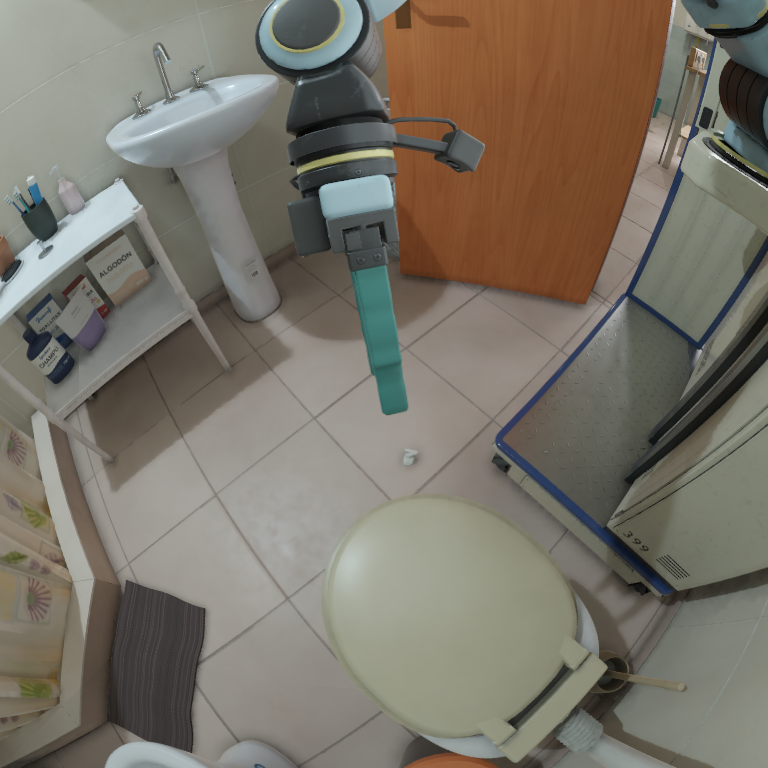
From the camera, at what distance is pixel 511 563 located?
0.490 metres

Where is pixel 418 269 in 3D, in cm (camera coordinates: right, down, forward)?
(12.9, -42.8, 140.6)

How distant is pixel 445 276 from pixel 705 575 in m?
1.245

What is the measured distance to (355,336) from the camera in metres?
1.297

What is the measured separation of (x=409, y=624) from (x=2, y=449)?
4.216 feet

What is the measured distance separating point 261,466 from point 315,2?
1.069 meters

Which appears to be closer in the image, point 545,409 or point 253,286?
point 545,409

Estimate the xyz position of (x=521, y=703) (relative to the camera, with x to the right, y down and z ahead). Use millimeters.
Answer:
(185, 431, 376)

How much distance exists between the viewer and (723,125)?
1.729 ft

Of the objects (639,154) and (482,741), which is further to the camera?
(639,154)

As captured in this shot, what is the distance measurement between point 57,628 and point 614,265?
235.9cm

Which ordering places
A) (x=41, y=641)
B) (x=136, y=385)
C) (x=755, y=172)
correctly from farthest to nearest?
(x=136, y=385) > (x=41, y=641) > (x=755, y=172)

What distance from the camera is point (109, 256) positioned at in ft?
3.026

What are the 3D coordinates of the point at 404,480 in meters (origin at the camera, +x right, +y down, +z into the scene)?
(0.054, 0.256, 1.010)

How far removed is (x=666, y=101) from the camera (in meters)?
2.939

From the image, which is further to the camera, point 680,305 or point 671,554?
point 680,305

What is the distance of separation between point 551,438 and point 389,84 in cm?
102.7

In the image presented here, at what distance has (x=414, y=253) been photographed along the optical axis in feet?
4.419

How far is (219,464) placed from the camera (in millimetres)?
1068

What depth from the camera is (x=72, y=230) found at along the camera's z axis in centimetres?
73.5

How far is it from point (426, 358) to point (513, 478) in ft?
1.573

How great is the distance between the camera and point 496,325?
1.282 m

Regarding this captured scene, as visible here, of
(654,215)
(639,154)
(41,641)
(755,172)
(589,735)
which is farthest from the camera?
(654,215)
